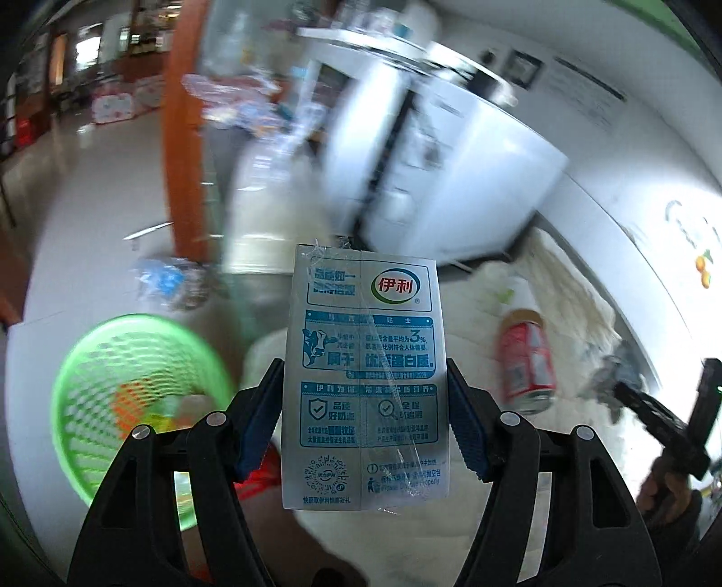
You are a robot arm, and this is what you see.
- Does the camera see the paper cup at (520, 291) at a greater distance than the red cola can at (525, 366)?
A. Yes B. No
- A
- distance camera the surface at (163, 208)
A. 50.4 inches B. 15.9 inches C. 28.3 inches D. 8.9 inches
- A
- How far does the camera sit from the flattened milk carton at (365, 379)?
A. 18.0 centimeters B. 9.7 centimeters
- B
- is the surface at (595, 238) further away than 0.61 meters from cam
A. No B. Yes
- A
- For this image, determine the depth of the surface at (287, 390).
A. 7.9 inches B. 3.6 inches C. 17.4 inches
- B
